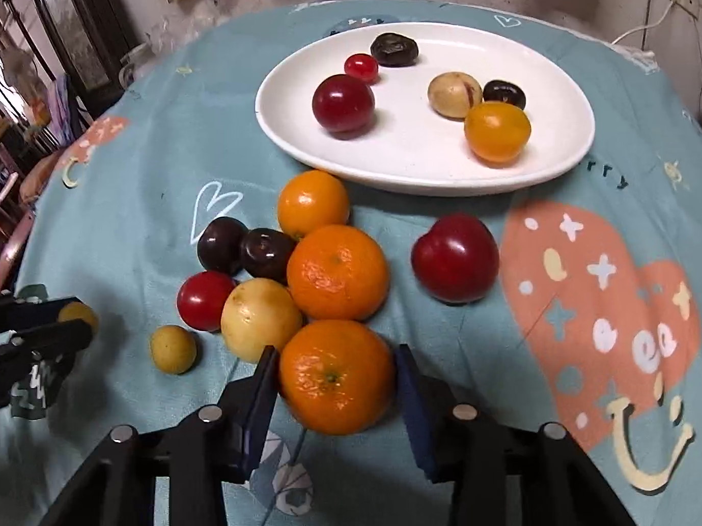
To reach the small yellow fruit located at 173,350 from the image centre, should the gripper move towards or away from the image's right edge?
Away from
If the small yellow fruit located at 173,350 drifted to the left in the image, would it gain clearance from the large orange located at 338,375?
Yes
Should a planner that only sees the left half of the picture be able to grasp the white oval plate located at 562,146?
No
